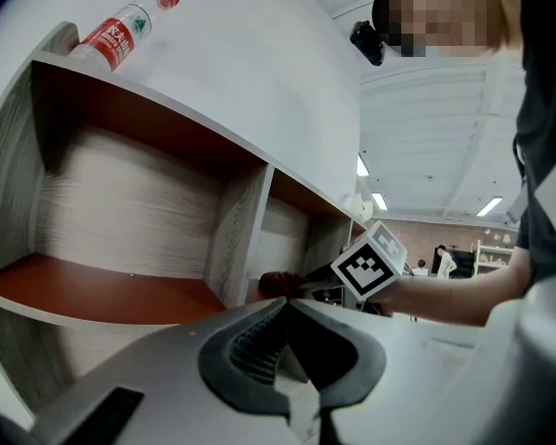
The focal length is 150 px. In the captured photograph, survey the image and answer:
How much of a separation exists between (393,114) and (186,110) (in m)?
2.350

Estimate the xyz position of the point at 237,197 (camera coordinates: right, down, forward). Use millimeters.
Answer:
(-62, -39, 231)

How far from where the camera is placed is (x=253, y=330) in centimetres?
7.1

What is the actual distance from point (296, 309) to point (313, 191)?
0.215 meters

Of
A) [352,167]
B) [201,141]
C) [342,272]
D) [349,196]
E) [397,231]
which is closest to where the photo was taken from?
[201,141]

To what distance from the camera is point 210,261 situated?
0.257 metres

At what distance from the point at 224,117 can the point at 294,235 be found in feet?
1.127

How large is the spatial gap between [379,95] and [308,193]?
200.5cm

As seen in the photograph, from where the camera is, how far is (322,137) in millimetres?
510

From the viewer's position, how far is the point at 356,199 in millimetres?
467

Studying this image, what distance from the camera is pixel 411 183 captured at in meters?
2.609

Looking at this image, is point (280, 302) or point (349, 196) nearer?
point (280, 302)

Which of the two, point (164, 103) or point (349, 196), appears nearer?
point (164, 103)

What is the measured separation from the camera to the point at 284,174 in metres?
0.220

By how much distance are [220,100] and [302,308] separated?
0.374 metres

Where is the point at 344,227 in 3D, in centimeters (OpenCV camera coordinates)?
(18.7, 1.4, 40.9)

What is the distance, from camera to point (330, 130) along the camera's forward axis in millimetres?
547

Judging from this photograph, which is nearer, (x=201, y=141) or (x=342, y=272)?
(x=201, y=141)

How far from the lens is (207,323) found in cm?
7.0

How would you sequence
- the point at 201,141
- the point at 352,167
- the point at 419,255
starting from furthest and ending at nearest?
1. the point at 419,255
2. the point at 352,167
3. the point at 201,141

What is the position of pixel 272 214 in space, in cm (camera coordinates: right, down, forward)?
(-1.4, -2.0, 37.5)

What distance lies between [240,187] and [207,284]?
0.178 meters

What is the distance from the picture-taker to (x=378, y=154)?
2.227 m
